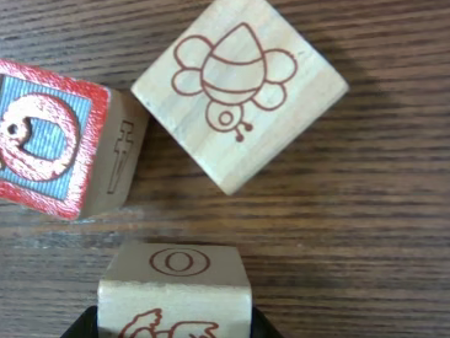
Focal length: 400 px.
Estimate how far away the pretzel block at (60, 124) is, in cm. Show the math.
True span ≈ 2.9 cm
Opposite edges: (37, 209), (73, 78)
Span in pixels = √((73 - 37)² + (209 - 78)²) = 136 px
Distance from the camera = focal length × true span / span in pixels = 400 × 2.9 / 136 = 8.5 cm
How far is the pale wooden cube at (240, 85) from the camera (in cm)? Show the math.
True span ≈ 2.9 cm
Opposite edges: (182, 144), (295, 31)
Span in pixels = √((295 - 182)² + (144 - 31)²) = 160 px
Distance from the camera = focal length × true span / span in pixels = 400 × 2.9 / 160 = 7.2 cm
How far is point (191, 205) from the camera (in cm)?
11.0
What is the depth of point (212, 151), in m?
0.077
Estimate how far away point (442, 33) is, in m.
0.094
